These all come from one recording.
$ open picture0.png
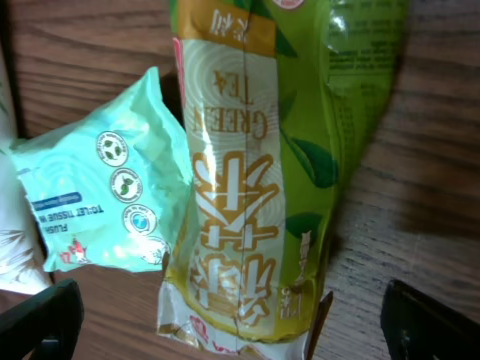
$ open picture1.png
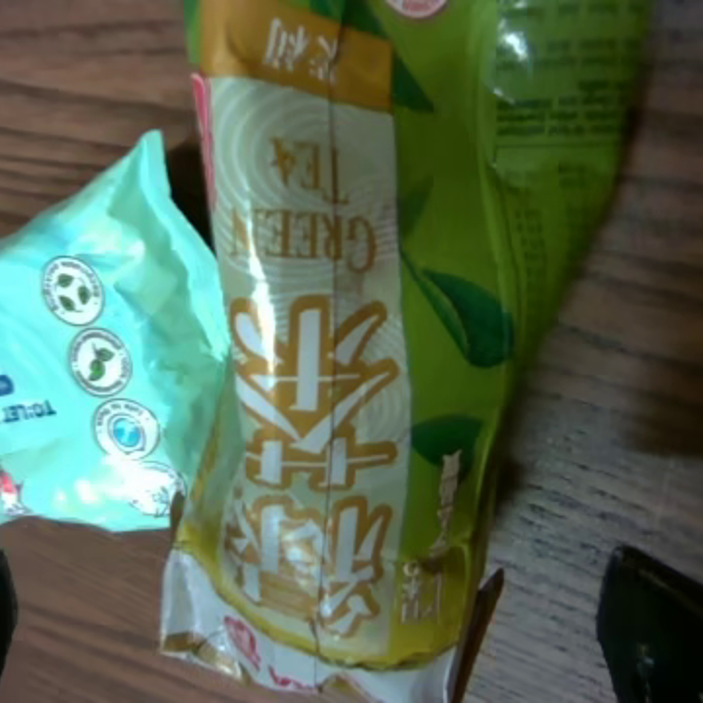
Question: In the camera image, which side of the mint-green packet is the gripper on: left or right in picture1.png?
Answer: right

